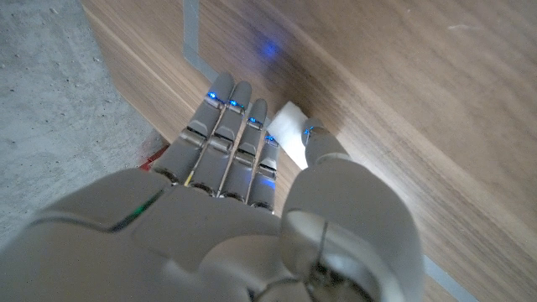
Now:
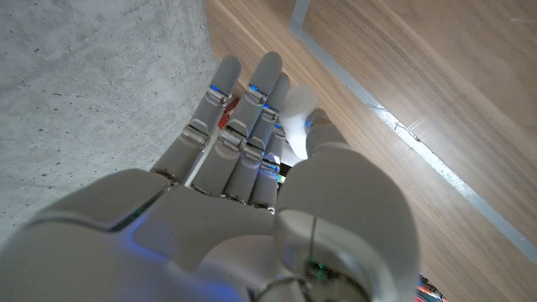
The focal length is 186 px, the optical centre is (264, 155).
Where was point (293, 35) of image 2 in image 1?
[192, 66]
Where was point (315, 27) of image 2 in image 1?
[213, 53]
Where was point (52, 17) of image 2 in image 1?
out of view
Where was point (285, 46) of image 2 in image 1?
[187, 80]
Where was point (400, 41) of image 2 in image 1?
[313, 67]
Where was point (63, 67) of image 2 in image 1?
out of view
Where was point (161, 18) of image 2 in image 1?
[5, 37]
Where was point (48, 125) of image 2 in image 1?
out of view
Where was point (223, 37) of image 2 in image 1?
[122, 72]
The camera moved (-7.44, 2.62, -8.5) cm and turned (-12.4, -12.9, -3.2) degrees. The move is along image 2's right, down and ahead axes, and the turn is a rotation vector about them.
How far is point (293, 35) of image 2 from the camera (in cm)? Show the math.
Same point in image 1: (192, 66)
Lens distortion: small, but non-square pixels can throw off triangulation
Depth ~ 28.9 cm
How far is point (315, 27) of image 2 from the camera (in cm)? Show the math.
Same point in image 1: (213, 53)
Lens distortion: small, but non-square pixels can throw off triangulation
Depth ~ 25.3 cm
